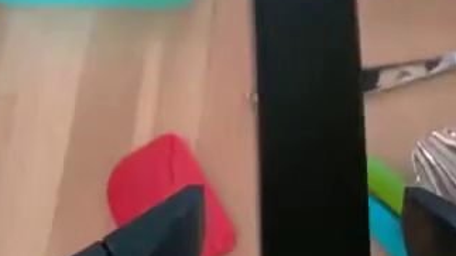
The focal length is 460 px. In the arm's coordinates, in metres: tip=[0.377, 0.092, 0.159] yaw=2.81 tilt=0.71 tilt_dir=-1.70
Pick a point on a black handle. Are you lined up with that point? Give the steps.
Black handle: at (373, 79)
Going straight down, the gripper lands at: (302, 206)
Offset right in the image ≈ 0.034 m
Offset up in the image ≈ 0.107 m
Image right, in the arm's axes = (cos(yaw), sin(yaw)) = (cos(2.81), sin(2.81)) = (-0.946, 0.326)
Image up, in the arm's axes = (-sin(yaw), cos(yaw)) = (-0.326, -0.946)
Move = offset right × image right + offset up × image up = 0.034 × (-0.946, 0.326) + 0.107 × (-0.326, -0.946) = (-0.067, -0.090) m
Goal = tip + move = (0.377, 0.092) + (-0.067, -0.090) = (0.310, 0.002) m
Distance to move = √((-0.067)² + (-0.090)²) = 0.112 m
Lined up (within 0.02 m)? 0.112 ≥ 0.02, so no
